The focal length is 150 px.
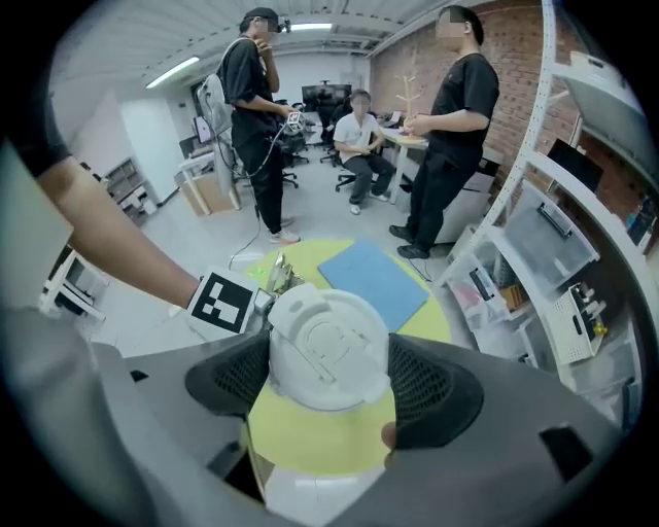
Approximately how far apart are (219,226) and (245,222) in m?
0.348

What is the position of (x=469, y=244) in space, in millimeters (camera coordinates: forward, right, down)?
(725, 808, -89)

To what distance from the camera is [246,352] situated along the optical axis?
0.064 metres

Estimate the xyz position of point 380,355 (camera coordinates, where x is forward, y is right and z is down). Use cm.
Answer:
(9.3, 3.4, 6.5)

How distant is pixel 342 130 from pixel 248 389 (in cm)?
175.9

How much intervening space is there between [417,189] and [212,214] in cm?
241.9

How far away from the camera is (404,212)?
1.713 meters

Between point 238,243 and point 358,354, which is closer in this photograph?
point 358,354

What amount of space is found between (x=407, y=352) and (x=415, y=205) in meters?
1.405

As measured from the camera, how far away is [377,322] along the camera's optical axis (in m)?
0.099

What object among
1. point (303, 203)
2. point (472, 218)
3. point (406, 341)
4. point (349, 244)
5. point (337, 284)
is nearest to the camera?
point (406, 341)

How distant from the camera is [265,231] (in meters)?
1.557

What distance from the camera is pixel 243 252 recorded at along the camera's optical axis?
1.377m

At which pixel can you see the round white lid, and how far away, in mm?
(327, 346), 95 mm

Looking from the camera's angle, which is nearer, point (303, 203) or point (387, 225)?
point (387, 225)

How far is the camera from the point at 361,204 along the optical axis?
1.829m

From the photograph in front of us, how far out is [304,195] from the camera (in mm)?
2006

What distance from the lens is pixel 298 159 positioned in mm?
3035
